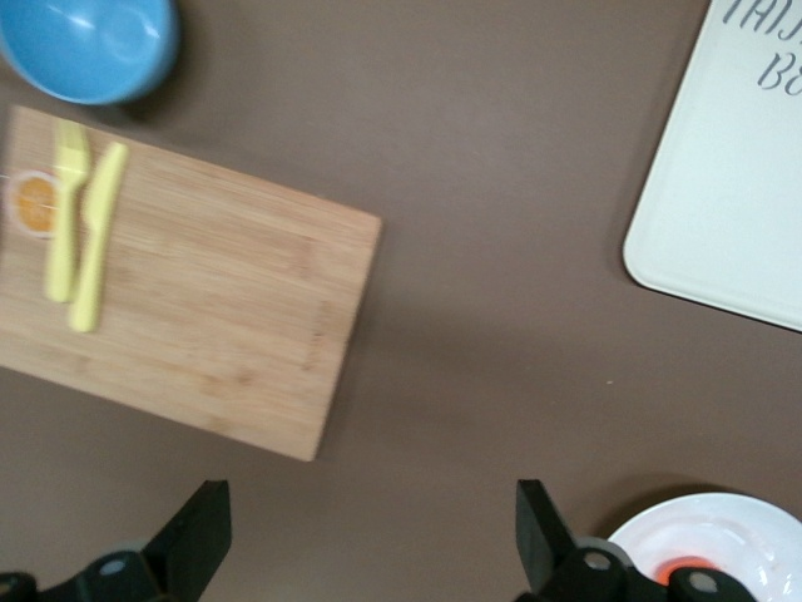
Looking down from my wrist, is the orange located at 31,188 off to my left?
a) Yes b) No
a
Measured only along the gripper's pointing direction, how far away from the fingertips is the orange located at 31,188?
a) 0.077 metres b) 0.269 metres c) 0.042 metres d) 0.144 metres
b
